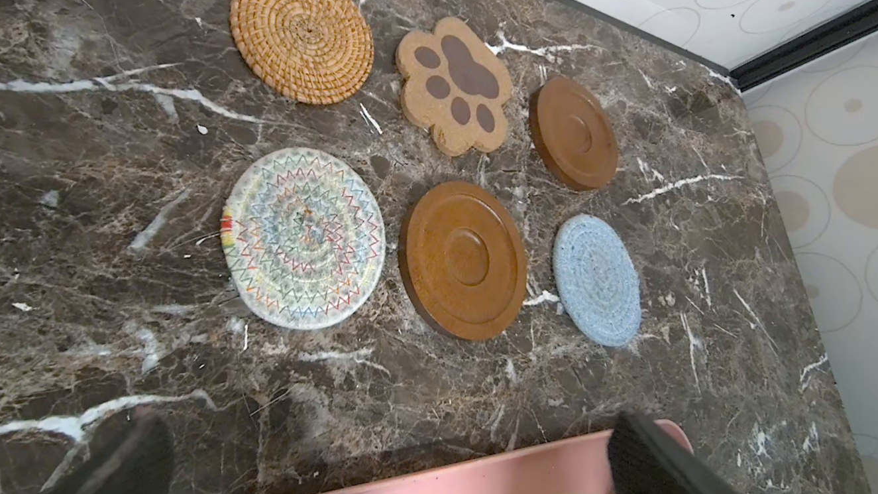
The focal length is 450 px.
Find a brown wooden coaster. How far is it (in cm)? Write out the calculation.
Pixel: (461, 255)
Endpoints: (460, 337), (466, 182)
Span in the image = √((466 - 460)² + (337 - 182)²) = 155 px
Real span ≈ 10.7 cm
Depth = focal length × real span / span in the image = 450 × 10.7 / 155 = 31.1 cm
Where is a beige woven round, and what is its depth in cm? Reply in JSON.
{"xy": [298, 26], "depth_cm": 32.1}
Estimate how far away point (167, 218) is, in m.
0.249
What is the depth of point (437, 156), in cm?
35.5
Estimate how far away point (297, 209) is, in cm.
27.9
